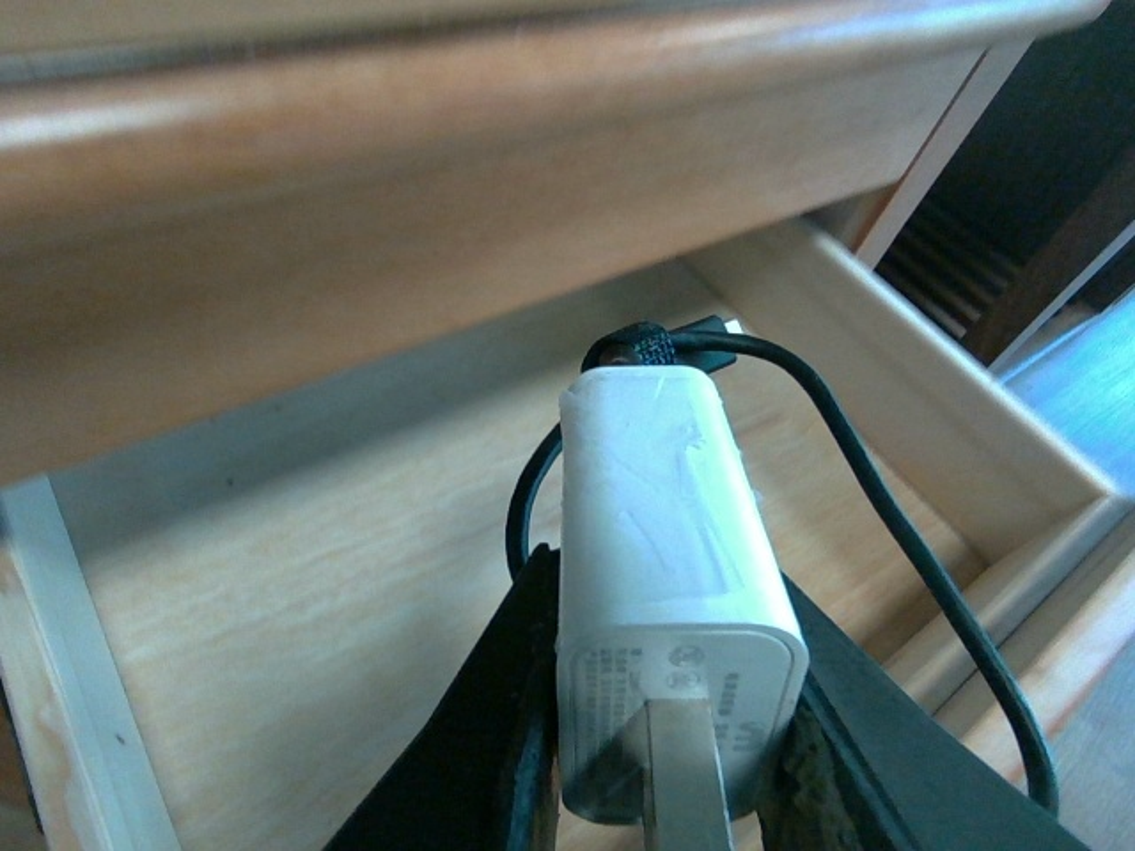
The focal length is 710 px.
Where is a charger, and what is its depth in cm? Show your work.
Pixel: (683, 655)
Edges: (562, 605), (792, 608)
Span in the image = √((792 − 562)² + (608 − 605)²) = 230 px
Actual span ≈ 2.2 cm
Distance from the camera = focal length × actual span ÷ span in the image = 710 × 2.2 ÷ 230 = 6.8 cm
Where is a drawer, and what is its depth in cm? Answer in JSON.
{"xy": [245, 598], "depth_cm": 26.7}
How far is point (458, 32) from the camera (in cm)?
13.6
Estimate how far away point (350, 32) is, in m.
0.133
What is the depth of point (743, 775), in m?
0.075
